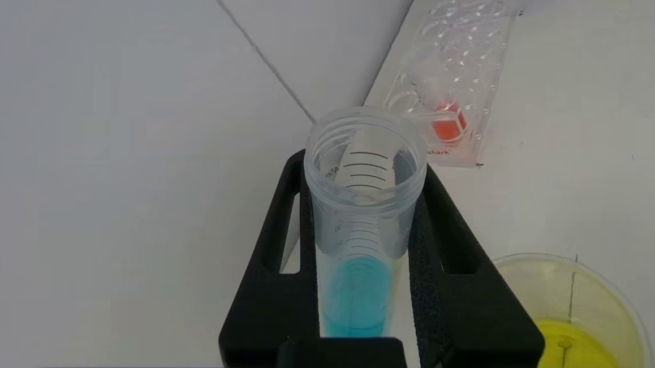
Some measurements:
What's the depth of pixel (436, 158) in this frame in m? Return JSON.
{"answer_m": 0.370}

Of pixel (643, 266) and pixel (494, 185), is the latter farther from the camera? Return JSON.
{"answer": true}

Tell me the distance from the viewpoint to pixel (632, 274). (in m) Return JSON.
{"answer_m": 0.248}

